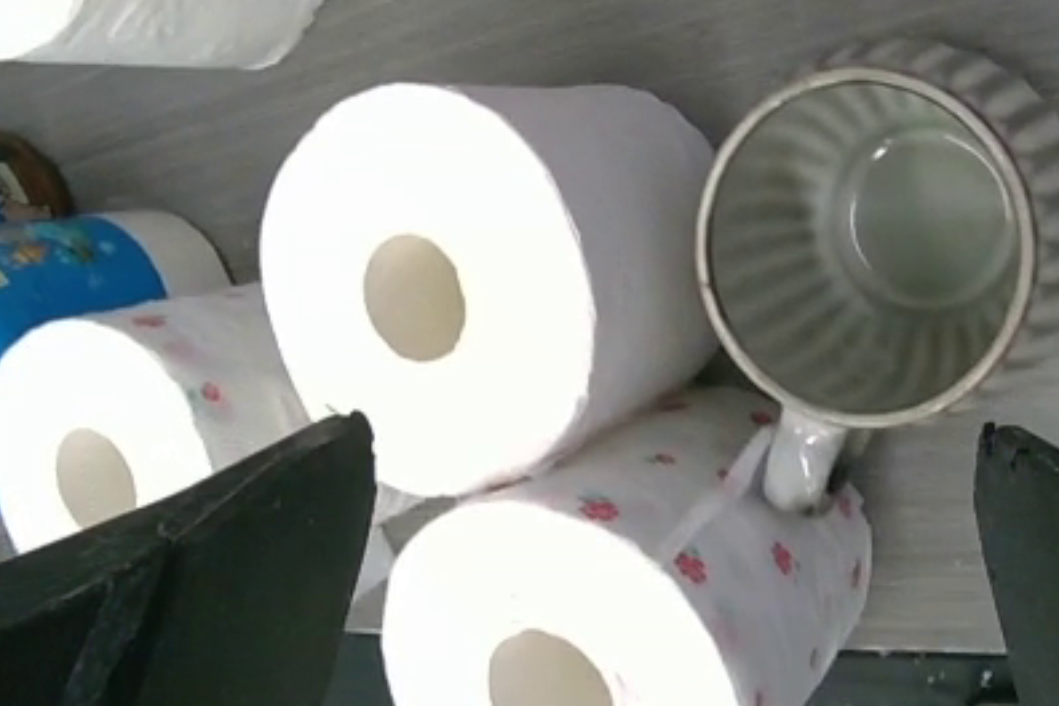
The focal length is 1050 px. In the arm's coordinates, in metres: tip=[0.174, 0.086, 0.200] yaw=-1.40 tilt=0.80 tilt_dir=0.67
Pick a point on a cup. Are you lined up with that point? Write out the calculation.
Cup: at (891, 233)
Going straight down, the gripper lands at: (951, 272)
Gap right in the image ≈ -0.018 m
Gap up in the image ≈ 0.011 m
Image right, in the arm's axes = (cos(yaw), sin(yaw)) = (cos(-1.40), sin(-1.40)) = (0.170, -0.985)
Image up, in the arm's axes = (-sin(yaw), cos(yaw)) = (0.985, 0.170)
Move = gap right × image right + gap up × image up = -0.018 × (0.170, -0.985) + 0.011 × (0.985, 0.170) = (0.008, 0.020) m
New position = tip + move = (0.174, 0.086) + (0.008, 0.020) = (0.182, 0.106) m
Distance to move = √(0.008² + 0.020²) = 0.022 m
Lined up (within 0.02 m)? 0.022 ≥ 0.02, so no
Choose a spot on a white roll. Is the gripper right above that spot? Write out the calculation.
White roll: at (613, 635)
Going straight down, the gripper lands at: (951, 272)
Gap right in the image ≈ -0.053 m
Gap up in the image ≈ -0.078 m
Image right, in the arm's axes = (cos(yaw), sin(yaw)) = (cos(-1.40), sin(-1.40)) = (0.170, -0.985)
Image up, in the arm's axes = (-sin(yaw), cos(yaw)) = (0.985, 0.170)
Move = gap right × image right + gap up × image up = -0.053 × (0.170, -0.985) + (-0.078) × (0.985, 0.170) = (-0.086, 0.039) m
New position = tip + move = (0.174, 0.086) + (-0.086, 0.039) = (0.088, 0.125) m
Distance to move = √((-0.086)² + 0.039²) = 0.094 m
Lined up (within 0.02 m)? 0.094 ≥ 0.02, so no
